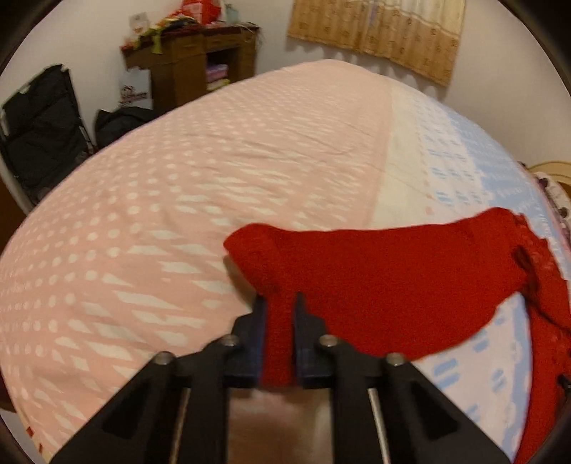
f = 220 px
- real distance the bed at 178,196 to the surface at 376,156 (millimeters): 228
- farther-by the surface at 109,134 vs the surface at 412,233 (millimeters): 738
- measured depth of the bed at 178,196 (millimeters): 148
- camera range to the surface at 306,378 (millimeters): 64
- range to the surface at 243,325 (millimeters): 89
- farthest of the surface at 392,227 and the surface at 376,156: surface at 376,156
